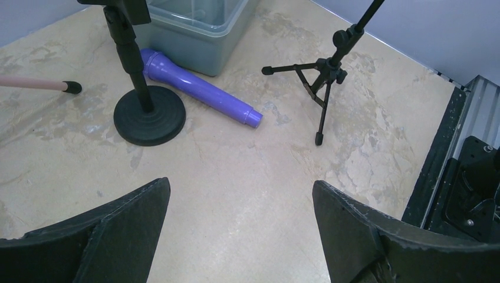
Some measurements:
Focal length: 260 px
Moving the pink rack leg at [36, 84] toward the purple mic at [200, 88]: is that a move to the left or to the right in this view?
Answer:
right
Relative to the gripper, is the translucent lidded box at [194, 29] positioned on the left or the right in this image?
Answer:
left
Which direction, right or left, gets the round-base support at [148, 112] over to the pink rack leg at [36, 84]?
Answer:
left
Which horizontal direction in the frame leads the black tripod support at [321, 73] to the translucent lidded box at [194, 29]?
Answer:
left
